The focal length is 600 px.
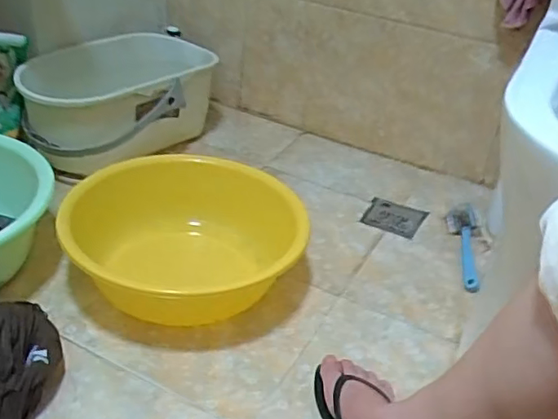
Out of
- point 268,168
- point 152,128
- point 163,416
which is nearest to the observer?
point 163,416

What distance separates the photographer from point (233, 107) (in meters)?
1.280

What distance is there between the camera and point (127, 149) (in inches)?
40.37

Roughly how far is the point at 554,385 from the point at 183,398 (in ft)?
1.401

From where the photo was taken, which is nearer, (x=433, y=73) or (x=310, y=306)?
(x=310, y=306)

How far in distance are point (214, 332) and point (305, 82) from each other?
1.999ft

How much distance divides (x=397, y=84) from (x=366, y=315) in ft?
1.656

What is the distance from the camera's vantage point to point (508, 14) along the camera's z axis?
41.58 inches

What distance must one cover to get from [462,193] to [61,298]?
76.7cm

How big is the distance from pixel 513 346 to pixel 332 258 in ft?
1.693

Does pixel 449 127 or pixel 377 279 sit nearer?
pixel 377 279

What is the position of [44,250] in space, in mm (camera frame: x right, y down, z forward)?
(-341, 60, 865)

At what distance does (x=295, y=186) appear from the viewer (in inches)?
44.25

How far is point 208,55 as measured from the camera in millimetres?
1132

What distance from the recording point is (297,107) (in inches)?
49.36

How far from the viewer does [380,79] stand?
1.172m

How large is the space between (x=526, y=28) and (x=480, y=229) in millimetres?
361

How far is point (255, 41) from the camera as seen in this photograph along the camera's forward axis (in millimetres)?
1169

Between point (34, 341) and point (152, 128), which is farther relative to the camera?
point (152, 128)

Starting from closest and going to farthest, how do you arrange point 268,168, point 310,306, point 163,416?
point 163,416 → point 310,306 → point 268,168

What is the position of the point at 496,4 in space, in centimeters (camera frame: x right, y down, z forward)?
(38.5, -36.3, 106.3)

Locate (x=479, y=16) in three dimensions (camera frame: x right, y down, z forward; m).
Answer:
(0.355, -0.342, 1.064)

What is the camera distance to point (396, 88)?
1.176 meters
